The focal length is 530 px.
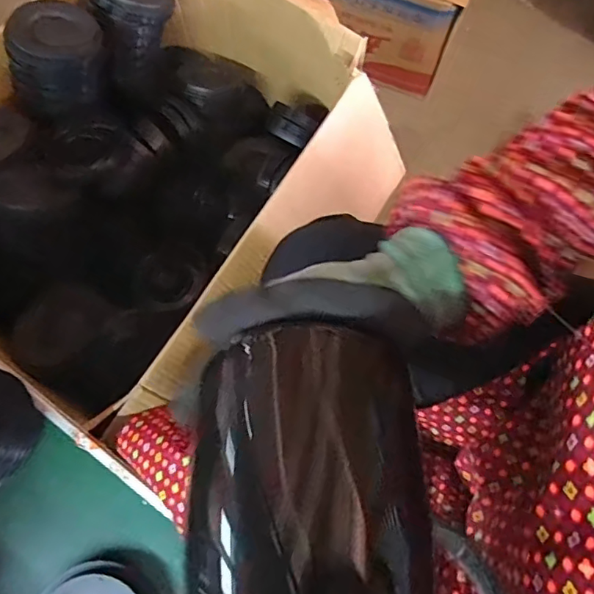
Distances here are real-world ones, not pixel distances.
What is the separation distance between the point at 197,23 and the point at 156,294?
0.481 meters

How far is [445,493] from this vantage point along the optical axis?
0.443 meters

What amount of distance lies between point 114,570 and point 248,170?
61.5 cm

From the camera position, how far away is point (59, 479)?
0.571 meters

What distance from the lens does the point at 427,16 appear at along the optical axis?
122.3 centimetres

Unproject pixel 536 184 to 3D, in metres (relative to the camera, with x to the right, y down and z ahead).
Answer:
(0.144, -0.069, 0.312)

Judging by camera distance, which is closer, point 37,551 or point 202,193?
point 37,551

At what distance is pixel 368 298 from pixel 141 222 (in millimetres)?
614

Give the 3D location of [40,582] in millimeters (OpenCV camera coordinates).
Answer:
(-234, 258, 509)

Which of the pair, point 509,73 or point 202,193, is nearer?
point 202,193

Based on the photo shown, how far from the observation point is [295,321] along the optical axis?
0.971 ft

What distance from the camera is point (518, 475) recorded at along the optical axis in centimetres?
39.1

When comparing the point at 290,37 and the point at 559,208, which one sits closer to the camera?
the point at 559,208

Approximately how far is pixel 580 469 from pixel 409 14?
4.118 ft

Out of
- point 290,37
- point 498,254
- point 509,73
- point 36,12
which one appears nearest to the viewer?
point 498,254

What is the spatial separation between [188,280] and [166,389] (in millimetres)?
324

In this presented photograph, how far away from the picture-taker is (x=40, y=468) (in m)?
0.575

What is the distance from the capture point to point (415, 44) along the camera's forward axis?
1.343m

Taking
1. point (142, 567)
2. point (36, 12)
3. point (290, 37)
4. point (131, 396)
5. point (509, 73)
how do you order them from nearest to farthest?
1. point (142, 567)
2. point (131, 396)
3. point (36, 12)
4. point (290, 37)
5. point (509, 73)

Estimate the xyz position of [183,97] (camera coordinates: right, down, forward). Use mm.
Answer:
(-185, -330, 844)

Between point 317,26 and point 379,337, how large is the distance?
60.9cm

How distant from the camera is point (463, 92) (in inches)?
60.11

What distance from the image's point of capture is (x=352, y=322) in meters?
0.298
